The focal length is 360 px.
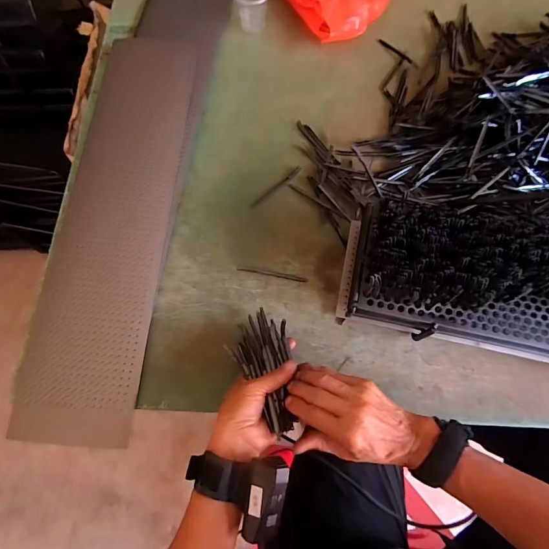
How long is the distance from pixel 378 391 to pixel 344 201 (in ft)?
0.928

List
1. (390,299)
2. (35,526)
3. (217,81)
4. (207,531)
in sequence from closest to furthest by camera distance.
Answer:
(207,531)
(390,299)
(217,81)
(35,526)

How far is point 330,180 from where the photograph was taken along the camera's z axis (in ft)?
1.779

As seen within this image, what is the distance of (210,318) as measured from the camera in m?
0.478

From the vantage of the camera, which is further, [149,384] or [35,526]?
[35,526]

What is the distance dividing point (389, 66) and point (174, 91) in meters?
0.357

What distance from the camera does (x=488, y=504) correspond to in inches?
12.28

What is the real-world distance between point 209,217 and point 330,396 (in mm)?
305

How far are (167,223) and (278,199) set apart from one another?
0.538 feet

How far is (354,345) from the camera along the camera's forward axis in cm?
46.8

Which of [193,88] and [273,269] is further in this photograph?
[193,88]

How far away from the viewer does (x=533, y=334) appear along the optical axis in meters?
0.406

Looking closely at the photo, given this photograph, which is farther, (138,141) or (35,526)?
(35,526)

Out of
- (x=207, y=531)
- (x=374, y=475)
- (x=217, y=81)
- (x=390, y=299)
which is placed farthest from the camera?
(x=217, y=81)

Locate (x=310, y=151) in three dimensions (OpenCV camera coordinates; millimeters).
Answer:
(55, -189, 555)

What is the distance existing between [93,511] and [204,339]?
2.437ft

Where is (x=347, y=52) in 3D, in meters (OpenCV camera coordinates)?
(0.125, -0.381, 0.620)

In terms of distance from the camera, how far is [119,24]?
2.078 feet

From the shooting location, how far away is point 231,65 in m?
0.616

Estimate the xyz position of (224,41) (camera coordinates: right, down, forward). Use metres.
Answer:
(-0.086, -0.403, 0.625)

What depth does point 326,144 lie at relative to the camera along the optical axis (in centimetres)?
56.4

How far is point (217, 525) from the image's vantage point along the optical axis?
33.5 cm

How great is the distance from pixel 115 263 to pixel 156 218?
8.4 cm
